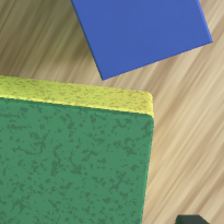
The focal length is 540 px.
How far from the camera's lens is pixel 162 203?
0.25 metres

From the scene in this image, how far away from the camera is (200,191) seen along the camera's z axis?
9.82 inches

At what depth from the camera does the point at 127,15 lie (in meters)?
0.18

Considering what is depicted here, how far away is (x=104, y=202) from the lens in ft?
0.70

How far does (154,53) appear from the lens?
0.18 meters
